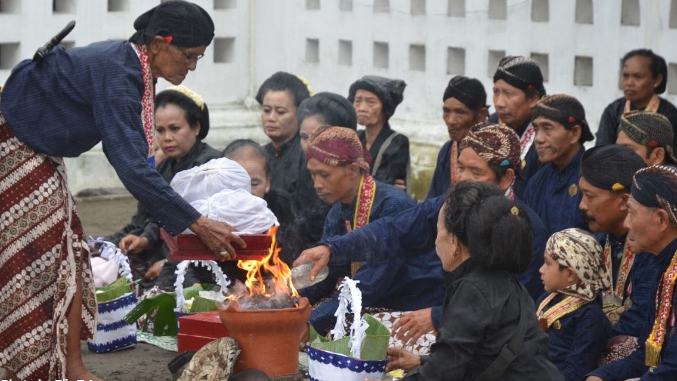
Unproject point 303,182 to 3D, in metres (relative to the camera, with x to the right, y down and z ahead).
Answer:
(-0.24, -0.05, 7.60)

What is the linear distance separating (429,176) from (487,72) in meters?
1.12

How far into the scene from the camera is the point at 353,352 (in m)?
4.73

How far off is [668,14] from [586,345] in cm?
385

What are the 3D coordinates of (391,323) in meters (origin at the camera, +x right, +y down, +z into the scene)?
(0.27, 0.68, 5.71)

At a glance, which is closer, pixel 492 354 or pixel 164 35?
pixel 492 354

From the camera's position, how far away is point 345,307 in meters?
5.14

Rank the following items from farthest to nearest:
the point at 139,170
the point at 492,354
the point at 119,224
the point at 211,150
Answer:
the point at 119,224
the point at 211,150
the point at 139,170
the point at 492,354

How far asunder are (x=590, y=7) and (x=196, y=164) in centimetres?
360

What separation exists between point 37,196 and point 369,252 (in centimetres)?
157

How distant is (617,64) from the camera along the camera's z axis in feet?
27.8

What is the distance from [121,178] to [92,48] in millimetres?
609

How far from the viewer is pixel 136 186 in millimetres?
4876

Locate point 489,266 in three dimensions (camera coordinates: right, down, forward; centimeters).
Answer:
(54, 27, 398)

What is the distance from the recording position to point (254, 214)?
19.8 feet

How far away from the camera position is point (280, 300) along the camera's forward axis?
16.3ft

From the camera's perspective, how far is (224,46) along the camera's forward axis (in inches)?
454

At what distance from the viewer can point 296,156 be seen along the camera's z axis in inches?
311

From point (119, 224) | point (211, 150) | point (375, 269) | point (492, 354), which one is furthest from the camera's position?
point (119, 224)

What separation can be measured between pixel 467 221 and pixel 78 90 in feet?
6.20

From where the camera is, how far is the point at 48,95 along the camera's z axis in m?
4.89

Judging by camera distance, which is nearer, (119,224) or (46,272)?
(46,272)

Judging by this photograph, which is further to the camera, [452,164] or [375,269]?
[452,164]
